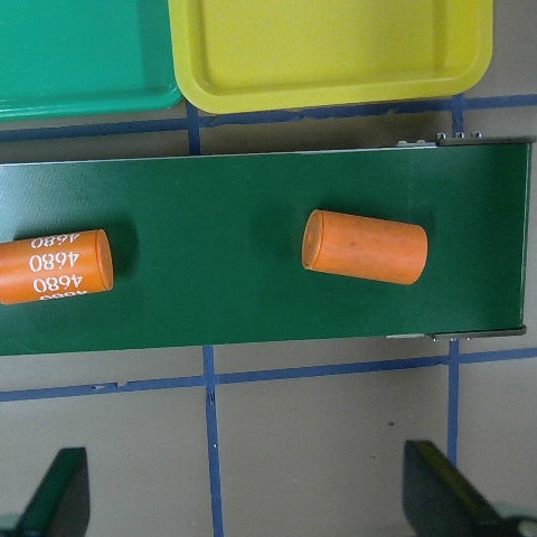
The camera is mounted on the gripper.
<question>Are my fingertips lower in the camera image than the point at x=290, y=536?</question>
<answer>no</answer>
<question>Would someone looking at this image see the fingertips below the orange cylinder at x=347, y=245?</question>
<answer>yes</answer>
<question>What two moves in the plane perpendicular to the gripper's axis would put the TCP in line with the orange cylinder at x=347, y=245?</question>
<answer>right 9.3 centimeters, then up 5.0 centimeters</answer>
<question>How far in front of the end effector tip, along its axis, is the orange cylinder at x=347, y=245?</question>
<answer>about 23.0 centimeters</answer>
